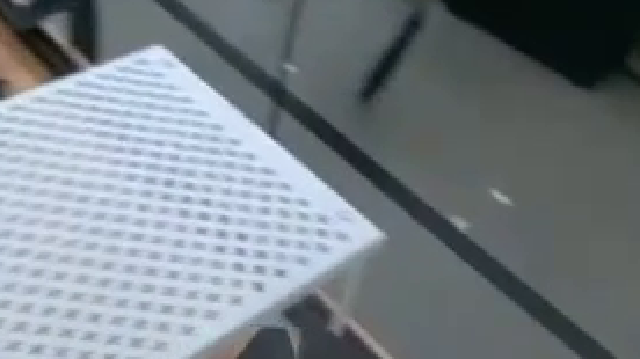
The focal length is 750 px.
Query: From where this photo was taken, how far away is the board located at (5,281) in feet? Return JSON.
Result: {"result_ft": 1.2}
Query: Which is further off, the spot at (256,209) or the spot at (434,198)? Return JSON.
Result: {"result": "spot at (434,198)"}
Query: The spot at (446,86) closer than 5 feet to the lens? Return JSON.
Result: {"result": false}
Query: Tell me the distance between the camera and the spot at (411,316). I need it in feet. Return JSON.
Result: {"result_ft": 5.4}
